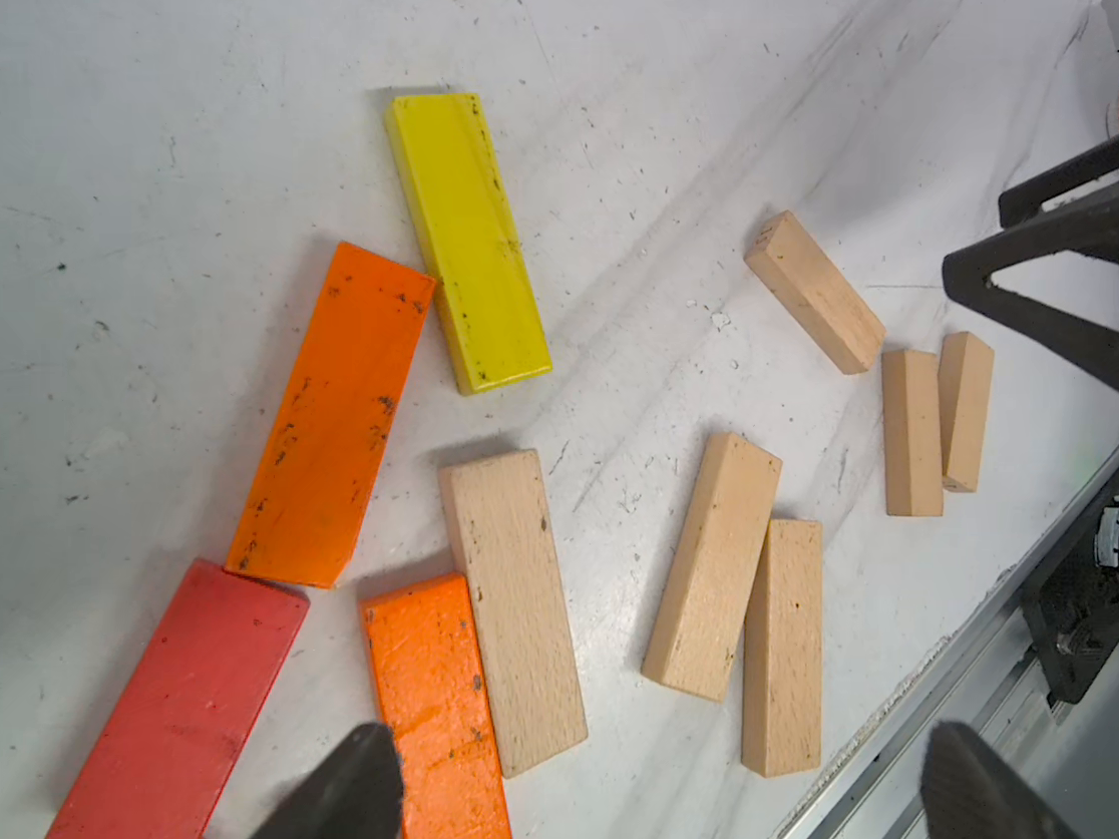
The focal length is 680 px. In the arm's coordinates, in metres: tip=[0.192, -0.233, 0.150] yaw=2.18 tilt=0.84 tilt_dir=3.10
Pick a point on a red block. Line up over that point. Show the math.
Red block: at (180, 713)
Going straight down, the gripper lands at: (414, 622)
Offset right in the picture ≈ -0.054 m
Offset up in the picture ≈ -0.015 m
Picture right, in the arm's axes = (cos(yaw), sin(yaw)) = (cos(2.18), sin(2.18)) = (-0.572, 0.820)
Picture up, in the arm's axes = (-sin(yaw), cos(yaw)) = (-0.820, -0.572)
Move = offset right × picture right + offset up × picture up = -0.054 × (-0.572, 0.820) + (-0.015) × (-0.820, -0.572) = (0.043, -0.036) m
Target = tip + move = (0.192, -0.233) + (0.043, -0.036) = (0.235, -0.269) m
Length of the move = √(0.043² + (-0.036)²) = 0.056 m
Lined up before the move (within 0.02 m)? 0.056 ≥ 0.02, so no
